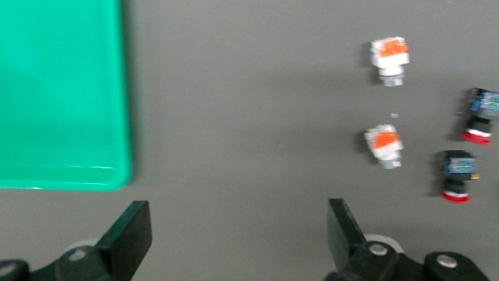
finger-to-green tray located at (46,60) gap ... 43 cm
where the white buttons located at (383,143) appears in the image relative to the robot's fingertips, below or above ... above
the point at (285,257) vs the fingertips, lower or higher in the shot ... lower
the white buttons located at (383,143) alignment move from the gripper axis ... right by 18 cm / down by 3 cm
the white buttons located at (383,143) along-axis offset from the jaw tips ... 30 cm
